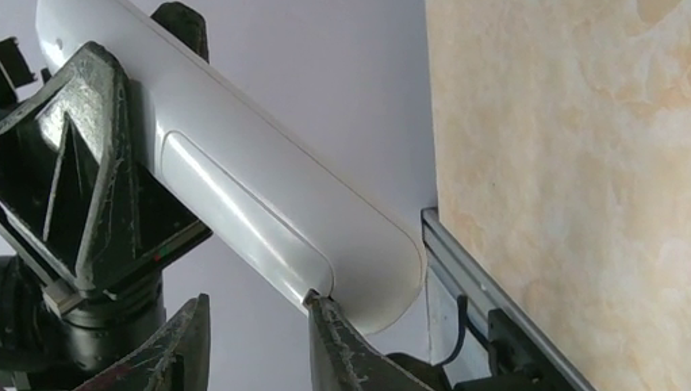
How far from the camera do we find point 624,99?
1.036ft

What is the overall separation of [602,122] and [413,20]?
340mm

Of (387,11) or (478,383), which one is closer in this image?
(478,383)

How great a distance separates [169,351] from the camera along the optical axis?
0.10 m

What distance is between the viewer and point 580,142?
36.3 cm

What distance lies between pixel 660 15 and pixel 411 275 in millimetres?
210

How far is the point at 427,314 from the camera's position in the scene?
77.4cm

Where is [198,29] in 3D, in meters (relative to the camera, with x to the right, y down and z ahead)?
(-0.041, -0.046, 0.162)

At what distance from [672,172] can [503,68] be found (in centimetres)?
18.0

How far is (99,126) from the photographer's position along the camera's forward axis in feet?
0.51

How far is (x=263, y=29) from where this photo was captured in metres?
0.61

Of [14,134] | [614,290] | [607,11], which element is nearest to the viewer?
[14,134]

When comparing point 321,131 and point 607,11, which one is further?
point 321,131

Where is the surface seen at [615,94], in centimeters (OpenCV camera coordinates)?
(13.8, -5.2, 32.2)

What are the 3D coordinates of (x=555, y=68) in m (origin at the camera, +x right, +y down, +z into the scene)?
(0.126, -0.076, 0.375)

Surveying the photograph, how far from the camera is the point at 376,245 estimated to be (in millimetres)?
141

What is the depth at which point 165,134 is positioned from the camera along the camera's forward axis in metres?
0.15

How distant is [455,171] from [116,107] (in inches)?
18.52

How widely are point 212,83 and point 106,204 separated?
0.05 m

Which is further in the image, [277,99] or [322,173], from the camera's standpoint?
[277,99]

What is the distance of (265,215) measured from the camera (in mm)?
144

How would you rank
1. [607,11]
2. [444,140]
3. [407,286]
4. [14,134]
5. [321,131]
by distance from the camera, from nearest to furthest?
[407,286], [14,134], [607,11], [444,140], [321,131]

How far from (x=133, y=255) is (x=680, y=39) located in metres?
0.24
